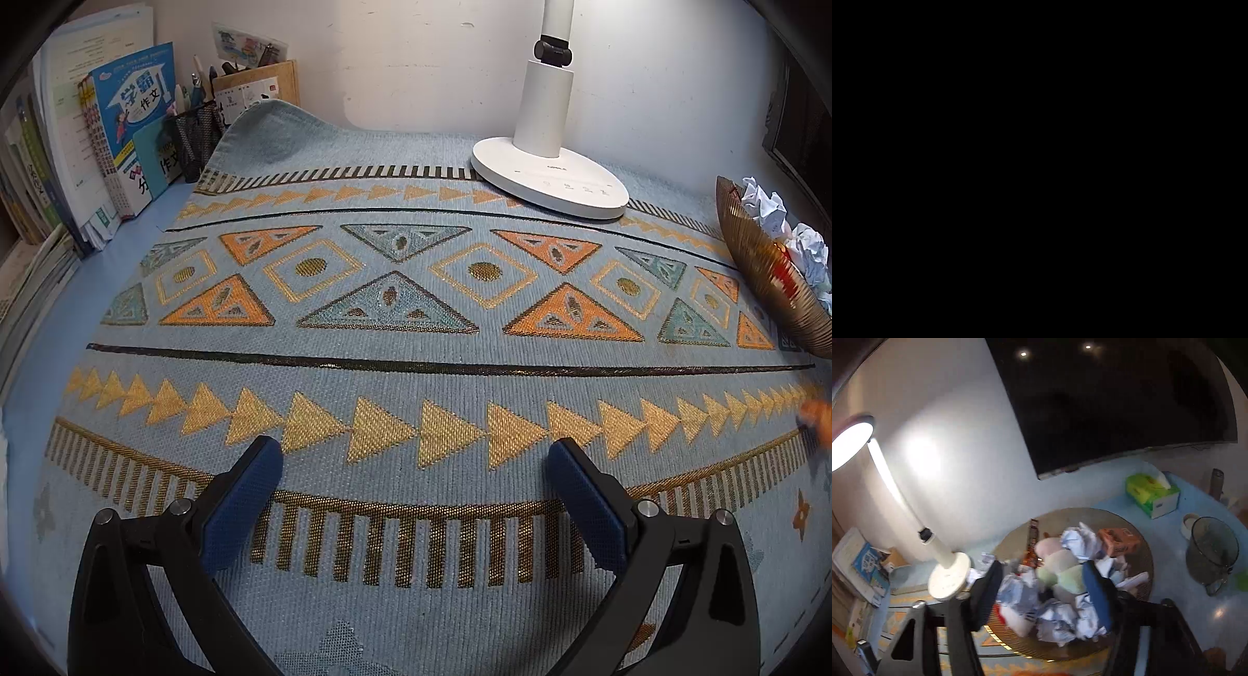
Q: Please compute the straight-line distance between point (379, 296) and the patterned mat near (396, 363). I need it in centimeters.
A: 4.3 centimetres
Q: Please compute the straight-line distance between point (379, 354) and point (465, 417). I need it in centimeters.
A: 4.7 centimetres
Q: Please compute the straight-line distance between point (223, 225) and point (620, 478). I need it in centimeters.
A: 30.6 centimetres
